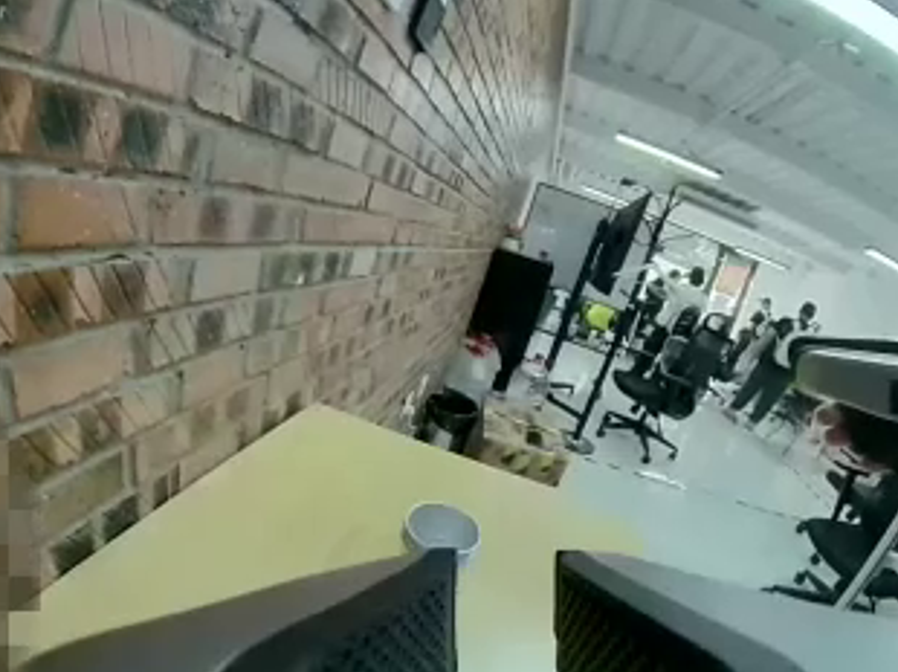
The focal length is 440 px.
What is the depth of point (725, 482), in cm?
298.7
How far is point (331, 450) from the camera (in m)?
0.640
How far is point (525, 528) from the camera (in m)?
0.607
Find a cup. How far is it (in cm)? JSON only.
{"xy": [441, 537], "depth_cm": 43.8}
